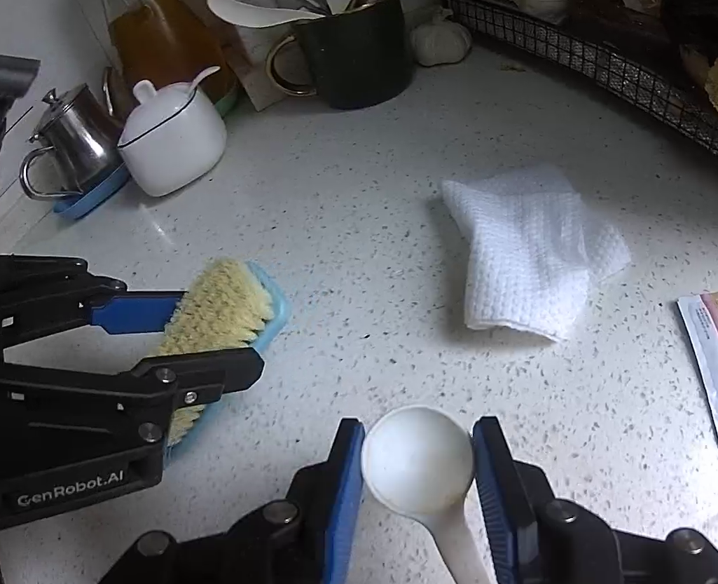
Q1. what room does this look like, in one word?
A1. kitchen

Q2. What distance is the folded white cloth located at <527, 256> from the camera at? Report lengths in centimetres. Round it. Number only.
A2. 18

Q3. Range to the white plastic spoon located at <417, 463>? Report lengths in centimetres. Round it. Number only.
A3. 10

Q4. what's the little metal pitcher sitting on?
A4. a blue dish or coaster

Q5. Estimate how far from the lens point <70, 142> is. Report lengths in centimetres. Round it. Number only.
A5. 32

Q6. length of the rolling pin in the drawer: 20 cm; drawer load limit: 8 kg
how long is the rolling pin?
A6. 20 cm

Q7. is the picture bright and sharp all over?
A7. no, it's a bit dim towards the top corners and slightly soft.

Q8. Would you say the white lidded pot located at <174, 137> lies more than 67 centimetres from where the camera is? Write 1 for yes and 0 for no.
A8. 0

